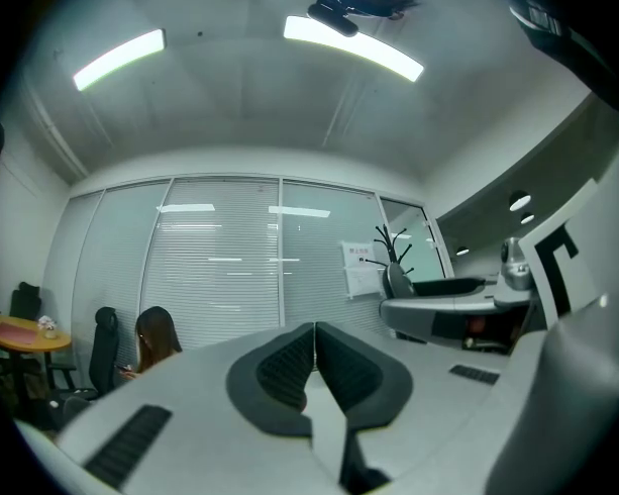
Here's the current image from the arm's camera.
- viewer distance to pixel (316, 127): 174 cm.
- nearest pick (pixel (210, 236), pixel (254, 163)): Pixel (210, 236).
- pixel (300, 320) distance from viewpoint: 96 cm.
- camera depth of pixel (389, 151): 201 cm.
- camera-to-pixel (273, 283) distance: 100 cm.
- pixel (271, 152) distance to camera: 141 cm.
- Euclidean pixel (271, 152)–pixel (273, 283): 131 cm.
